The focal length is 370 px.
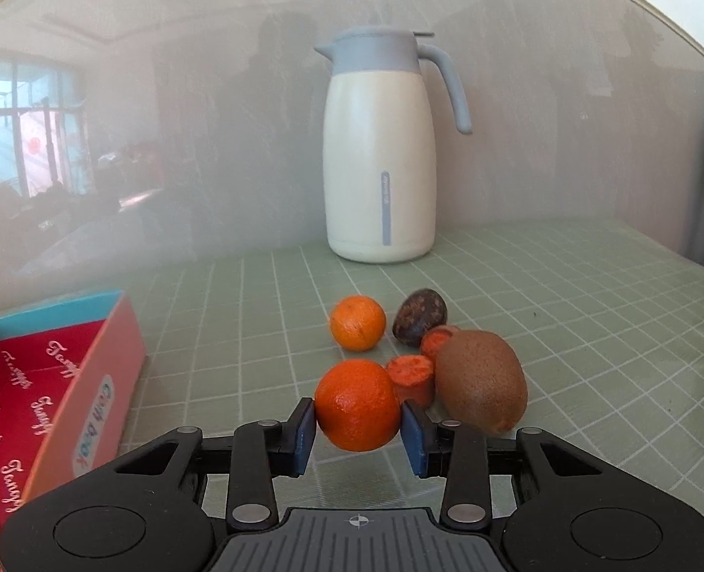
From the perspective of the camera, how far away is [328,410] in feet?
0.422

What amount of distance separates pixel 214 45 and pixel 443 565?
1.724ft

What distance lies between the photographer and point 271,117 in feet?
1.423

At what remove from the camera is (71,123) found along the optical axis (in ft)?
1.176

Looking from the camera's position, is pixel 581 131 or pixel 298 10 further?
pixel 581 131

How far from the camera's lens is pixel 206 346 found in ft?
0.900

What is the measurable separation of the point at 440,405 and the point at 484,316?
11.8 centimetres

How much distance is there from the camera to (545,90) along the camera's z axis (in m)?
0.486

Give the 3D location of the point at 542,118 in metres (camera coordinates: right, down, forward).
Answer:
(0.311, -0.286, 0.505)

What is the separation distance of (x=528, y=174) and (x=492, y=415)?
50.6cm

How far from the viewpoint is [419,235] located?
0.401 meters

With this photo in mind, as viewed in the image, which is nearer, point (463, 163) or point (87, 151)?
point (87, 151)

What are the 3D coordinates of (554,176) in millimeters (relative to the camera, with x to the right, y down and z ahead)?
(347, -199, 548)

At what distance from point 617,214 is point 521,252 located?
41.6 cm

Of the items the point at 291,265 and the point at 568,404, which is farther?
the point at 291,265

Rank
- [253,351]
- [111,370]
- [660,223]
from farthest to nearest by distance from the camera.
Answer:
1. [660,223]
2. [253,351]
3. [111,370]

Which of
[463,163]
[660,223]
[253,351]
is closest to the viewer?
[253,351]

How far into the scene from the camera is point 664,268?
14.75 inches

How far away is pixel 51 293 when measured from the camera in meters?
0.431

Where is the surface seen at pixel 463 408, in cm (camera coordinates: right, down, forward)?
(5.4, 5.9, 16.5)

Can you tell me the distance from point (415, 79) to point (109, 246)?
0.449 m

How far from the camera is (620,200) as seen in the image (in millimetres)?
604

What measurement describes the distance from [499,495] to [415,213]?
30.6 cm
